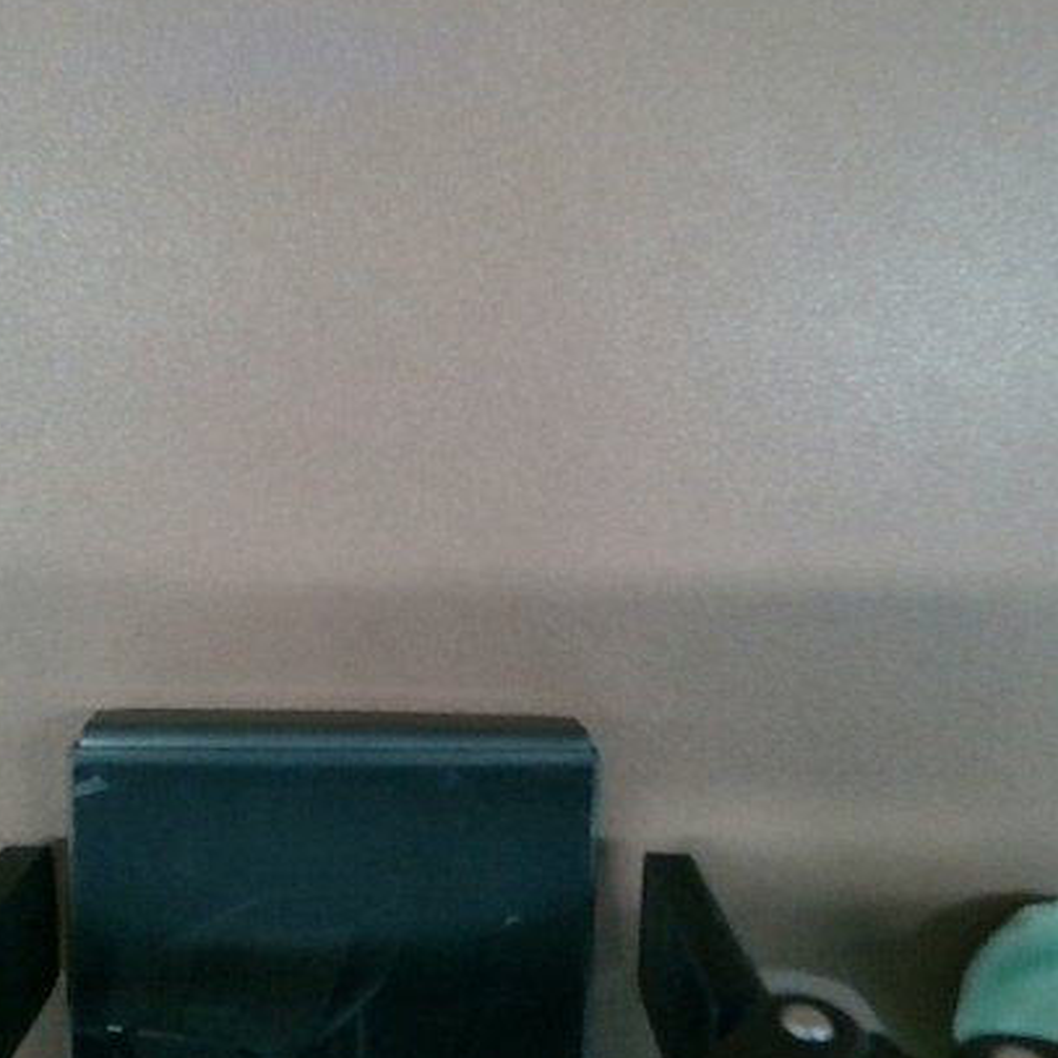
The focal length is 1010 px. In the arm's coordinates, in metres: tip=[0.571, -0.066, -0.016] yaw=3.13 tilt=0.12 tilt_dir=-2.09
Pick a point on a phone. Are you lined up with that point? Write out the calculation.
Phone: pixel (332, 913)
Spot straight below the gripper: (357, 879)
Error right in the image ≈ -0.004 m
Error up in the image ≈ 0.006 m, after correcting for the viewing angle (in raw pixels, the point is below the landing spot)
Image right, in the arm's axes = (cos(yaw), sin(yaw)) = (cos(3.13), sin(3.13)) = (-1.000, 0.012)
Image up, in the arm's axes = (-sin(yaw), cos(yaw)) = (-0.012, -1.000)
Move = error right × image right + error up × image up = -0.004 × (-1.000, 0.012) + 0.006 × (-0.012, -1.000) = (0.004, -0.006) m
Goal = tip + move = (0.571, -0.066) + (0.004, -0.006) = (0.575, -0.072) m
Distance to move = √(0.004² + (-0.006)²) = 0.007 m
Lined up (within 0.02 m)? 0.007 < 0.02, so yes
